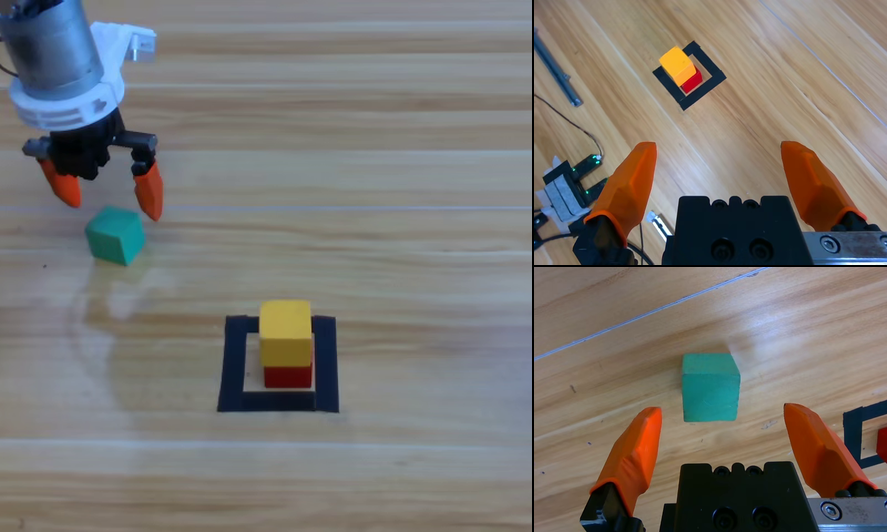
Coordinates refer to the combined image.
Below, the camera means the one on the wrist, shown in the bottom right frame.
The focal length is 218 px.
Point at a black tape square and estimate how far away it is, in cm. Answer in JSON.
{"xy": [859, 433], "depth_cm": 24.0}
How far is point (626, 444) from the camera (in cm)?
10.0
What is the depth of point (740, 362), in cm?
18.6
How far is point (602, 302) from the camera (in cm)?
15.4
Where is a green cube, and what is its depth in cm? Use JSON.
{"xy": [710, 386], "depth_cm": 15.0}
